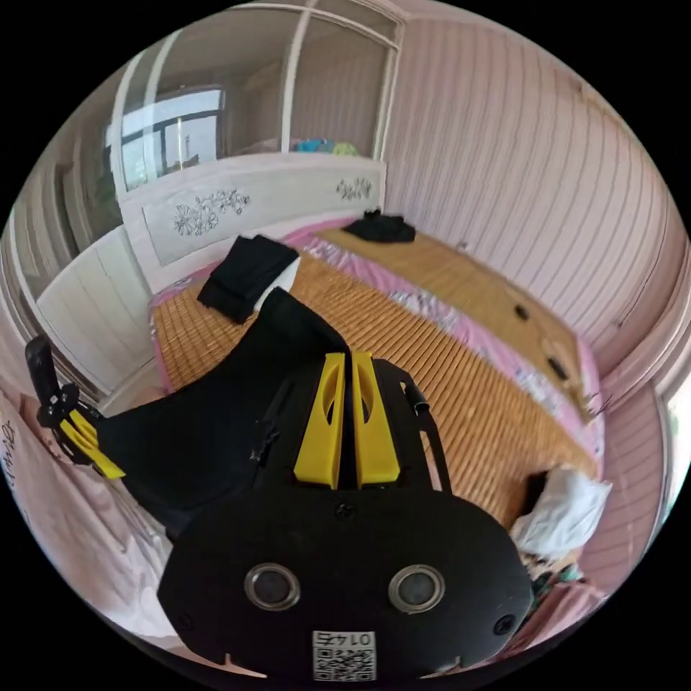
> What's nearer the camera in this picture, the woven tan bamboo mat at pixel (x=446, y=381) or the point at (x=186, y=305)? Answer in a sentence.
Of the woven tan bamboo mat at pixel (x=446, y=381) and the point at (x=186, y=305), the lower depth value goes to the woven tan bamboo mat at pixel (x=446, y=381).
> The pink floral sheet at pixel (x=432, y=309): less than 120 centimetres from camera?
yes
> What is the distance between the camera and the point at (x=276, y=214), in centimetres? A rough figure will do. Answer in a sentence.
From the lens, the point at (x=276, y=214) is about 104 centimetres away.
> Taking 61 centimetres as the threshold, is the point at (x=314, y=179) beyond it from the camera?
yes
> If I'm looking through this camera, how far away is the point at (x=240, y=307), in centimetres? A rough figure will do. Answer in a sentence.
The distance between the lens and the point at (x=240, y=307) is 64 centimetres.
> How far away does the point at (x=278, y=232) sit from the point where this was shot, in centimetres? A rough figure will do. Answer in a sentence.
Measured from the camera, the point at (x=278, y=232) is 110 centimetres away.
